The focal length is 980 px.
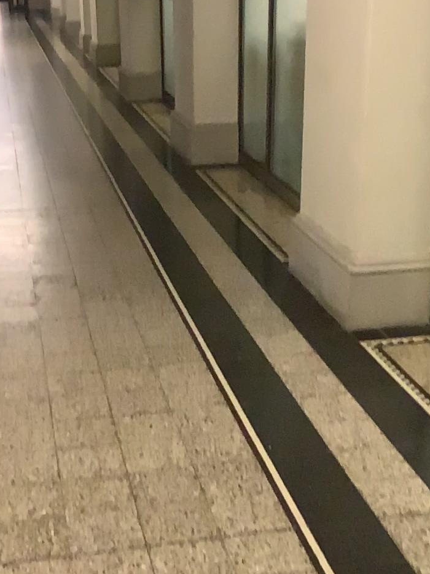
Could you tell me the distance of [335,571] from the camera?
2.43 m

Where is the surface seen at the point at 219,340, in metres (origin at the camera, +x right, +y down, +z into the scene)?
(0.02, 0.22, 3.95)

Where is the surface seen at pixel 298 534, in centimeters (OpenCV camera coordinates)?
(22, 66, 260)

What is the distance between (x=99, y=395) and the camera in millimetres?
3440

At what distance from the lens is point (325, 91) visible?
13.0 ft

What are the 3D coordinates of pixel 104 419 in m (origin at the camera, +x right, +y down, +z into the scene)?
(-0.37, 0.44, 3.27)

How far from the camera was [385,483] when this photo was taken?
2.87 metres

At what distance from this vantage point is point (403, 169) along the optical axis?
3936 mm

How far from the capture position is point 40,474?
2.91m

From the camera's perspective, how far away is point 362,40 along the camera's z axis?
376 centimetres

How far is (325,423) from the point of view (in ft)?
10.6

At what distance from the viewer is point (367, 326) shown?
13.2 ft
